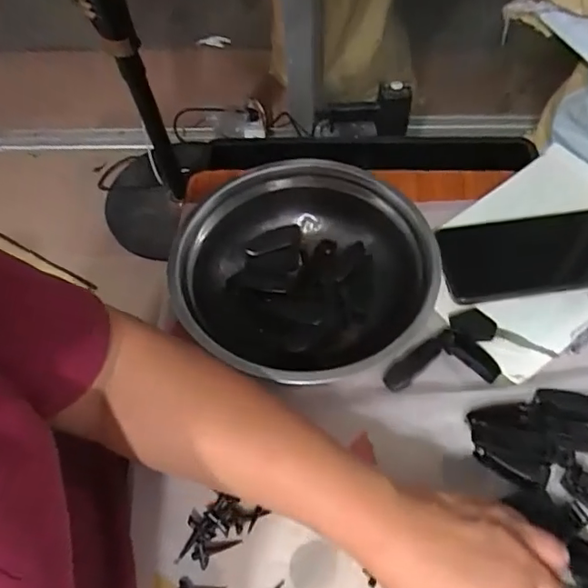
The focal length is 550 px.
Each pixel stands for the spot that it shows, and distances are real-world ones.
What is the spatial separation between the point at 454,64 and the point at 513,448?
1179 mm

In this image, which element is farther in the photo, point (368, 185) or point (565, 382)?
point (368, 185)

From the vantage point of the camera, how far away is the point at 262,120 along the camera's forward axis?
4.333 ft

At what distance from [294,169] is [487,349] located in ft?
0.719

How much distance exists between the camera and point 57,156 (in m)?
1.374

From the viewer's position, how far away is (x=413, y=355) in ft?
1.404

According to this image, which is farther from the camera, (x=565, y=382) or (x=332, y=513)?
(x=565, y=382)

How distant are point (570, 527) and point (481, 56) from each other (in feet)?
3.838

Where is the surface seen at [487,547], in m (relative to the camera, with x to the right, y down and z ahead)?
(0.104, 0.135, 0.296)

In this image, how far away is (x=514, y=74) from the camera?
4.367 feet

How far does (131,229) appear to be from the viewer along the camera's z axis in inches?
51.49

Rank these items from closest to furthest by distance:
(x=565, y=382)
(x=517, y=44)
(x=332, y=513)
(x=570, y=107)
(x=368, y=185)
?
(x=332, y=513), (x=565, y=382), (x=368, y=185), (x=570, y=107), (x=517, y=44)

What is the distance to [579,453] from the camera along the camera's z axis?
1.280 feet

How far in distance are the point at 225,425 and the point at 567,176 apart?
0.383m

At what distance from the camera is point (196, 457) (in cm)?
32.9

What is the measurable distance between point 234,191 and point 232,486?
0.781ft

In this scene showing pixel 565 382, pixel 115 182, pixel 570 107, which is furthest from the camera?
pixel 115 182

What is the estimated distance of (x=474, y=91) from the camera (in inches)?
58.04

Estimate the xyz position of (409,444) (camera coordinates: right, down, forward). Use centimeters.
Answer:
(8.4, 10.9, 39.9)

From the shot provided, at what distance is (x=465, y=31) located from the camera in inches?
49.70

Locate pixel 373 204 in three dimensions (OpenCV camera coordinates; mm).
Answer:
(68, -78, 467)

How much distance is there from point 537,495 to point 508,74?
4.166 feet

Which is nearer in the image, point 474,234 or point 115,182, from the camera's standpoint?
point 474,234
